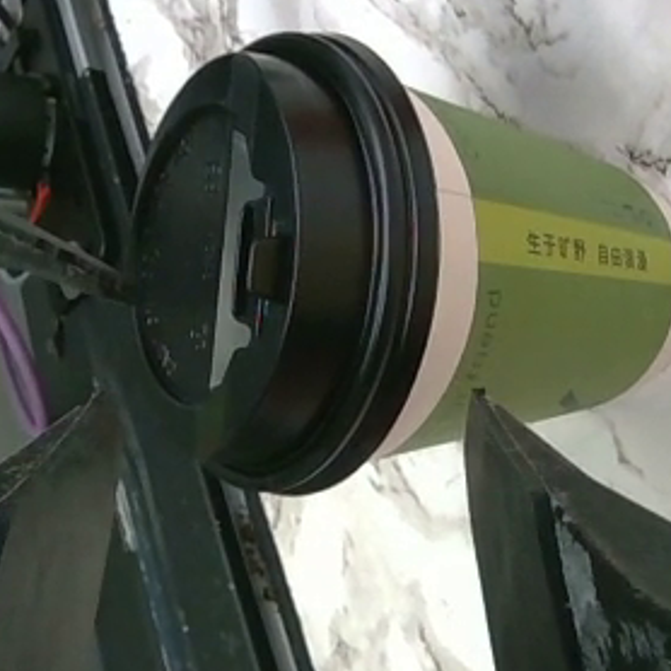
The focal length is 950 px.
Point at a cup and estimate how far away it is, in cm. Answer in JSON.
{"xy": [365, 252], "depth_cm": 15.5}
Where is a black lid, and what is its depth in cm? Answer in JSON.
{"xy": [286, 216], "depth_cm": 15.5}
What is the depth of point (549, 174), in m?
0.192
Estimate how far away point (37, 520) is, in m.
0.108
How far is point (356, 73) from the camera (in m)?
0.163
